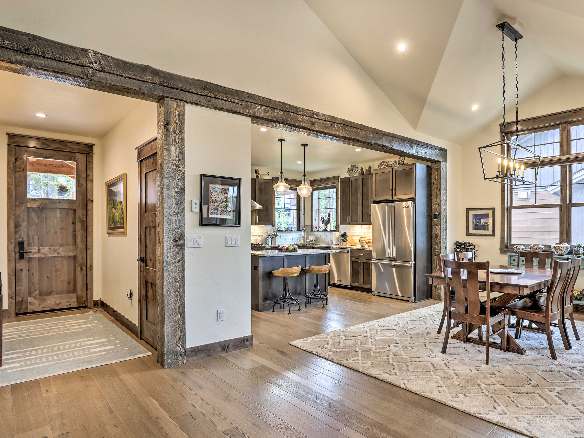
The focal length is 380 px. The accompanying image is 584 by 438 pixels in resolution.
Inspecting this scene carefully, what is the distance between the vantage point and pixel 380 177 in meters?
7.34

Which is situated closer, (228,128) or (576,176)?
(228,128)

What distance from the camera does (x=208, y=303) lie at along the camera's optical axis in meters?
3.82

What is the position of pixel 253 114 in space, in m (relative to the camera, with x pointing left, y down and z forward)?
(0.41, -1.13, 4.15)

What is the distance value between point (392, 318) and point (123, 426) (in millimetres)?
3795

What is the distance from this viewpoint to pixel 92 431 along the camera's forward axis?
2.44m

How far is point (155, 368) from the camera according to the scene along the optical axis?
353 centimetres

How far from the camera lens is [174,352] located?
3.58m

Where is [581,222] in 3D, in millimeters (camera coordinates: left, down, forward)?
(-4618, 53, 5825)

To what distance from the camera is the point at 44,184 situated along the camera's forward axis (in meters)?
6.13

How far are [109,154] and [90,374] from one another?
12.0 feet

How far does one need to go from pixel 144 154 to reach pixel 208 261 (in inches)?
61.6

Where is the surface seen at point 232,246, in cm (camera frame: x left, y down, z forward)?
(62, 30, 402)

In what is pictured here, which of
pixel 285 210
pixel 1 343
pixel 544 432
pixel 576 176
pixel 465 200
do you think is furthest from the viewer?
pixel 285 210

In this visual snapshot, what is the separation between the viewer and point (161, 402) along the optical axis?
111 inches

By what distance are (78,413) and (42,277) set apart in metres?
4.18

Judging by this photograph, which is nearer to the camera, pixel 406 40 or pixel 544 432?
pixel 544 432

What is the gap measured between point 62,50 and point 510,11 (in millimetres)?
4620

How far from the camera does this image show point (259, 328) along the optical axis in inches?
193

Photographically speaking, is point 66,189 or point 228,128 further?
point 66,189

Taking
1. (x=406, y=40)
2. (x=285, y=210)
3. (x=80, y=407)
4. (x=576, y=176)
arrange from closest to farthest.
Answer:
(x=80, y=407), (x=406, y=40), (x=576, y=176), (x=285, y=210)

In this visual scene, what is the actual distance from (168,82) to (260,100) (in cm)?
102

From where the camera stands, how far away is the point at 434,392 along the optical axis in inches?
113
